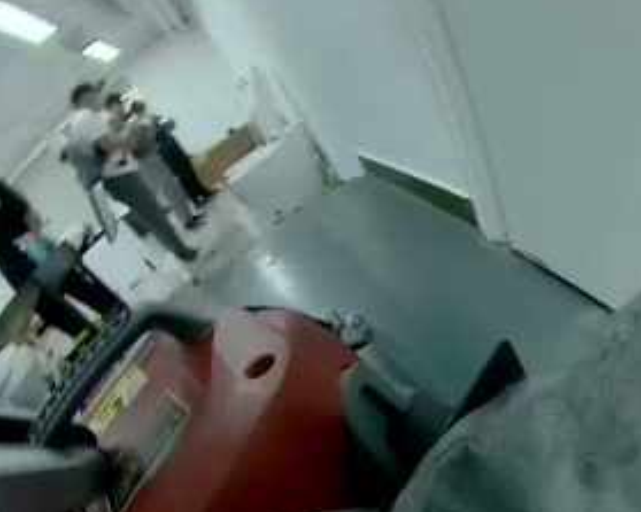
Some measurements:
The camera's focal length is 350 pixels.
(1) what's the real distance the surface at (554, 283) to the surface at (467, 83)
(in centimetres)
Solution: About 39.5 cm.
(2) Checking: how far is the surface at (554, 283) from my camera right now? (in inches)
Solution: About 22.0 in.
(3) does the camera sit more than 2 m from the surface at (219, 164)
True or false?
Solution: True.
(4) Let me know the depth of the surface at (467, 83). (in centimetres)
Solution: About 55.7 cm.
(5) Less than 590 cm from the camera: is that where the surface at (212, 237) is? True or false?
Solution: True.
